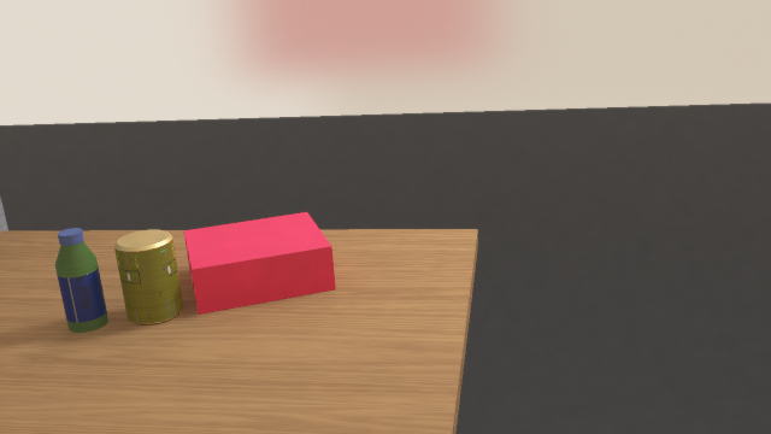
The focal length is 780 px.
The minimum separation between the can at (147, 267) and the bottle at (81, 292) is 1.0in.
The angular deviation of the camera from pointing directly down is 71°.
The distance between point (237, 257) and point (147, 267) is 4.7in.
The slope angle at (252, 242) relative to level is 0°.
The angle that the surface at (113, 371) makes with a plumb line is 90°.
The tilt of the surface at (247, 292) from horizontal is 90°.
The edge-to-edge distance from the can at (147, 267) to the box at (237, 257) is 0.7in.
